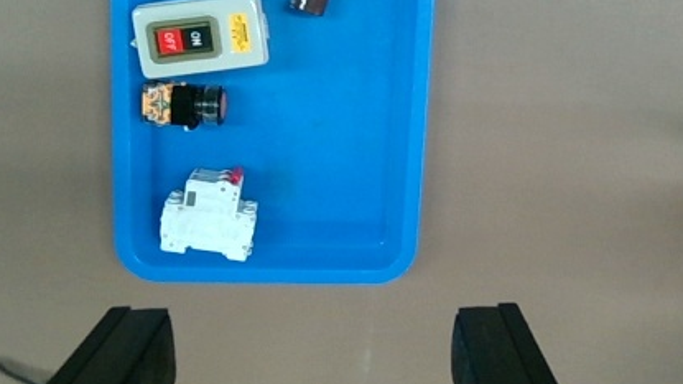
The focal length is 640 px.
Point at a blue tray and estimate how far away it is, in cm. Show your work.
Position in the image: (325, 126)
Edge pixels: (112, 84), (426, 88)
Size in the image = sqrt((426 - 112)^2 + (88 - 84)^2) = 314 px
Physical size ≈ 26.2 cm
Distance = focal length * physical size / size in the image = 640 * 26.2 / 314 = 53.4 cm
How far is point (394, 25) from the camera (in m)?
0.562
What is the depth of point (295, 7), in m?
0.531
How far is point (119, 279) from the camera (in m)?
0.585
